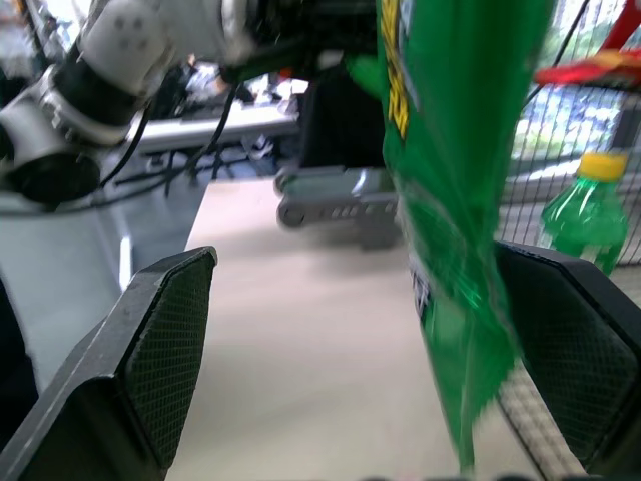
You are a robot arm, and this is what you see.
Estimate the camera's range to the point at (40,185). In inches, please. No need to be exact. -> 12
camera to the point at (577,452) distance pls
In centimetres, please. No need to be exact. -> 7
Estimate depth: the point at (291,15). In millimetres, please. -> 237
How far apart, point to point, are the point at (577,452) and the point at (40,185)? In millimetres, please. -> 347
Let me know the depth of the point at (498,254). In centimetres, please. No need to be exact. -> 9
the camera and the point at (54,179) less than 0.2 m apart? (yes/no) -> No.
